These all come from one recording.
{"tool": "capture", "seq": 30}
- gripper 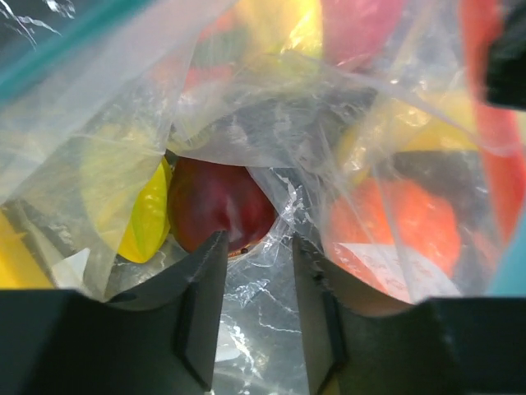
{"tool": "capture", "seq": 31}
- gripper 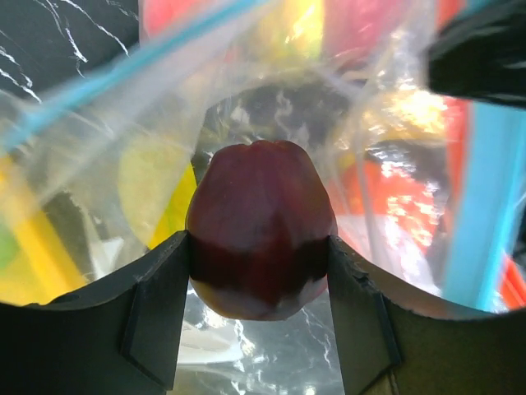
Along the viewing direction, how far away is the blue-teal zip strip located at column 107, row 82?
That's 26.6 centimetres.
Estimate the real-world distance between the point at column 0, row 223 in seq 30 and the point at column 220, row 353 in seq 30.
Estimated: 19.6 centimetres.
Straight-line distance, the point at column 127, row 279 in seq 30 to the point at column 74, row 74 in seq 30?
Close to 16.4 centimetres.
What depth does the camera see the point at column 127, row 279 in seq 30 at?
Depth: 25.5 centimetres.
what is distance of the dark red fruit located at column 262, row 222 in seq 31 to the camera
12.0 centimetres from the camera.
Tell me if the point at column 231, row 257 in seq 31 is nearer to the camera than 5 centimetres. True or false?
false
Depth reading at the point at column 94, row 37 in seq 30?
It's 24.5 centimetres away.
